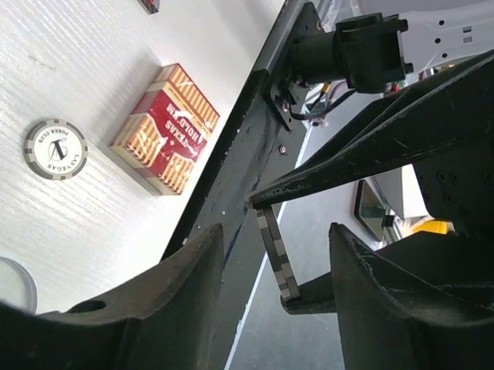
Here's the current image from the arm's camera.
Question: How far is the grey poker chip @ 56,148 in front of your fingers, counting only the direction they point?
Answer: The grey poker chip @ 56,148 is 9.8 cm ahead.

Question: Left/right offset of the grey poker chip @ 56,148 with respect to the end effector?
Answer: 14.4 cm left or so.

